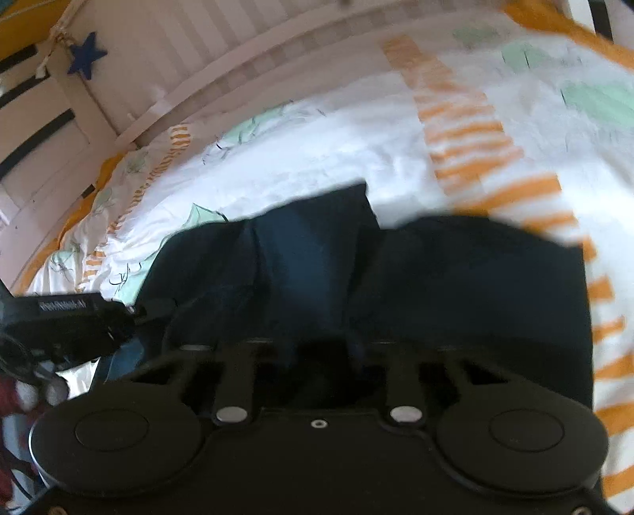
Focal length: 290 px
**How far away from the viewer does the surface at column 251, row 202 sit?**
40.2 cm

**How far away from the viewer does the surface at column 94, row 121 sit?**
97.5 cm

**How far away from the viewer does the surface at column 137, row 180 sit?**
86.3 cm

**How far away from the viewer does the surface at column 568, row 178 sit?**
16.2 cm

**How far away from the viewer does the surface at column 381, row 252 sit?**
16.8 cm

**How far away from the viewer does the surface at column 382, row 158 sit?**
32.7 cm

**What depth does the camera see the surface at column 327, row 69 at?**
70.7 cm

**Length of the straight line joining the surface at column 137, row 180 and the surface at column 94, row 121?**
58.8 cm

